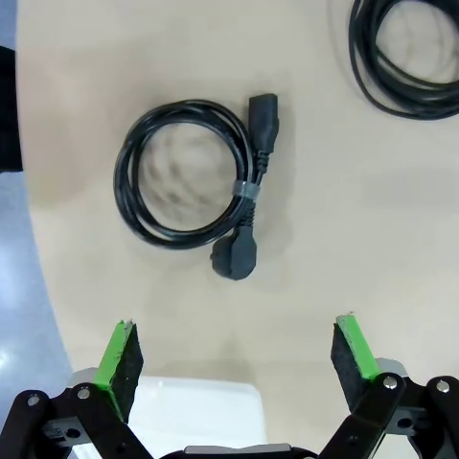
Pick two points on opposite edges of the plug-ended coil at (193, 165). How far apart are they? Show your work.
Physical span ~ 12.2 cm
Endpoints: (179, 249), (205, 99)
Apparent span = sqrt((205 - 179)**2 + (249 - 99)**2) = 152 px
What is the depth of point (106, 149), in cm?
30.2
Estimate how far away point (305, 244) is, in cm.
30.7
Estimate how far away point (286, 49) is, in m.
0.251
